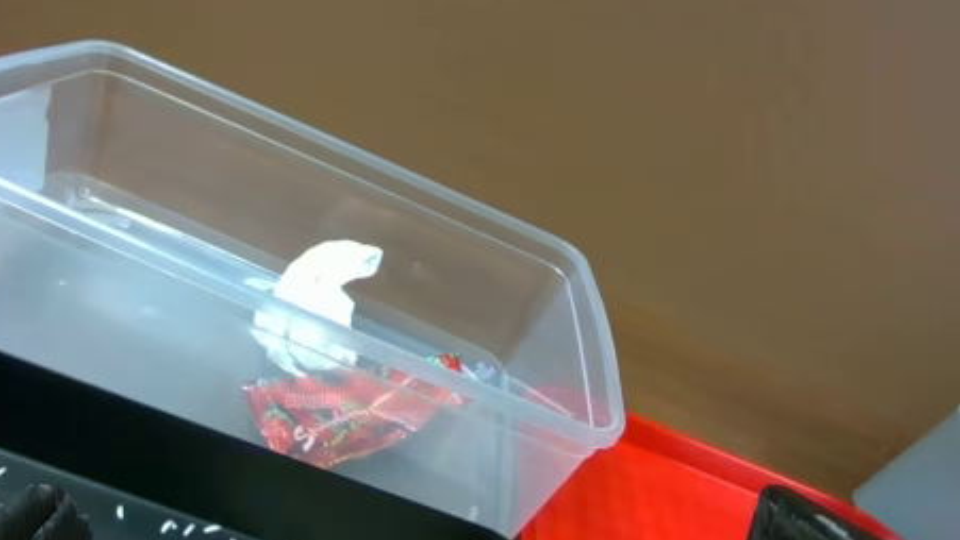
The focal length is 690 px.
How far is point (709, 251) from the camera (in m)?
0.614
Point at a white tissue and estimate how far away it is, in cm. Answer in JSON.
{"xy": [339, 262], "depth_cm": 38.0}
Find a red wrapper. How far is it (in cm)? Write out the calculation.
Pixel: (335, 417)
Endpoints: (259, 427), (440, 410)
Apparent span = √((440 - 259)² + (427 - 410)²) = 182 px
Physical span ≈ 7.5 cm
Distance = focal length × physical span / apparent span = 690 × 7.5 / 182 = 28.4 cm
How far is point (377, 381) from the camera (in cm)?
26.3
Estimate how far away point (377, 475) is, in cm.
28.6
